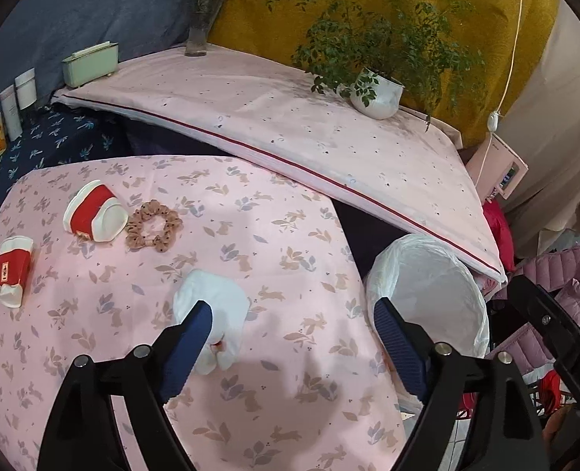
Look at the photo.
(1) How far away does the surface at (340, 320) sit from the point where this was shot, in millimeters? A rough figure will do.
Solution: 259
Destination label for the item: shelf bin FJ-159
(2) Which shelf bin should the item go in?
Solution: FJ-159
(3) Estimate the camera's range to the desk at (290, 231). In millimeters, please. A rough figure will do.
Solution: 322
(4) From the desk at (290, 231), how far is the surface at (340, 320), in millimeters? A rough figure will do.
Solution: 133
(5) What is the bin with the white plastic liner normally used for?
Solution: It is normally used for holding trash.
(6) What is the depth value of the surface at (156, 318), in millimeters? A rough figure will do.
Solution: 209
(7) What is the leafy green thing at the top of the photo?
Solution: A potted plant
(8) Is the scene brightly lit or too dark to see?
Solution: Brightly lit
